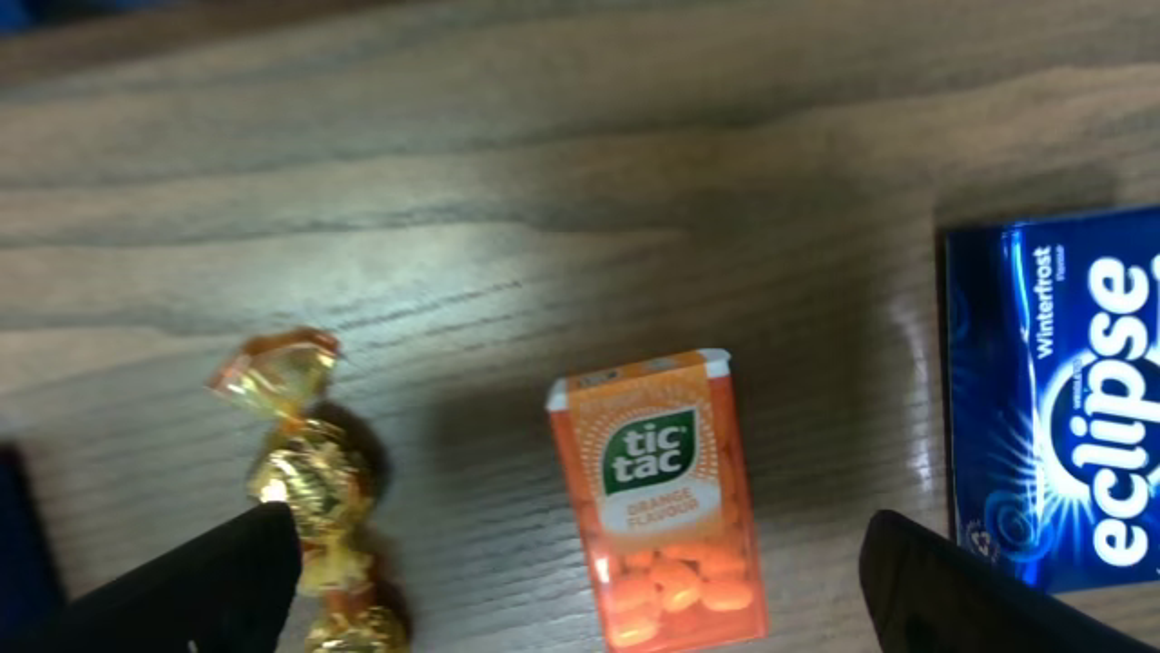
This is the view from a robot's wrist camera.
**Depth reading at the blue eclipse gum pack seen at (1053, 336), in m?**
About 0.112 meters.

